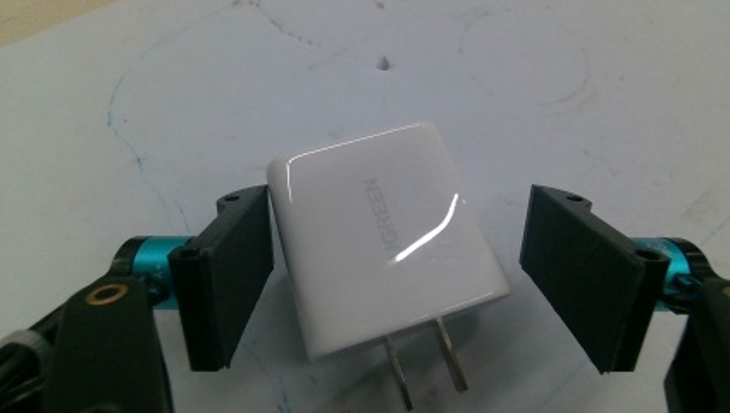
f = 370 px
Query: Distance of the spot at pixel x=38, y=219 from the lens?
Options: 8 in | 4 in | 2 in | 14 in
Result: 4 in
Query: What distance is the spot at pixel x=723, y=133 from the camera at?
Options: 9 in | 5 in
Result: 5 in
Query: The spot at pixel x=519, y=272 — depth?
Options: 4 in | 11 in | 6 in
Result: 4 in
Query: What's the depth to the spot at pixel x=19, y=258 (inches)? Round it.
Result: 4 in
